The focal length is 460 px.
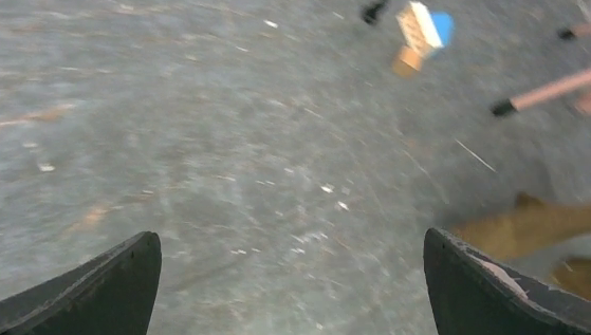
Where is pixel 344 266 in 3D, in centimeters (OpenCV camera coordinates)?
(5.0, 10.2, 46.6)

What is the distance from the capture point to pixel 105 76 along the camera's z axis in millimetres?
434

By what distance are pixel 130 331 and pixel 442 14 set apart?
0.602 metres

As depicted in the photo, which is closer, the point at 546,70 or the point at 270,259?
the point at 270,259

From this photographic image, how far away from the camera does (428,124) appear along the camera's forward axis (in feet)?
1.907

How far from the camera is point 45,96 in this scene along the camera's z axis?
0.405m

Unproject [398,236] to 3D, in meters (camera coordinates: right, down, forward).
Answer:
(0.114, 0.076, 0.505)

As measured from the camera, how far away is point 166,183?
0.422m

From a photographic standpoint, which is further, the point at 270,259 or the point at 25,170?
the point at 270,259

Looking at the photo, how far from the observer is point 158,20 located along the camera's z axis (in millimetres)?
476

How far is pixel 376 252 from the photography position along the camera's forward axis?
48.7cm

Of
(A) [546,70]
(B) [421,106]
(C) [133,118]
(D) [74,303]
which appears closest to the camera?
(D) [74,303]

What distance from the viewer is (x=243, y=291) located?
41.6 cm

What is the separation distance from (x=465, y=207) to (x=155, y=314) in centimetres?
38.0

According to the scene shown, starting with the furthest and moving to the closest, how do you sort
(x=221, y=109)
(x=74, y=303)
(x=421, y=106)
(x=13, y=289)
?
(x=421, y=106)
(x=221, y=109)
(x=13, y=289)
(x=74, y=303)

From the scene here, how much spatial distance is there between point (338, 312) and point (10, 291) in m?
0.286

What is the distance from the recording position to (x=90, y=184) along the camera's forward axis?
1.298 ft

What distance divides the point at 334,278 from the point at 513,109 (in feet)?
1.178

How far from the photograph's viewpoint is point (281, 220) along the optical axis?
456mm

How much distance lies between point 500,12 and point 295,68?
402mm

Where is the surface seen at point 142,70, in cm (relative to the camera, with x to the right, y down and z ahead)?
(-15.0, -9.5, 45.0)

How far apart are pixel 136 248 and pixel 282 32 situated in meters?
0.448

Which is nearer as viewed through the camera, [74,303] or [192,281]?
[74,303]
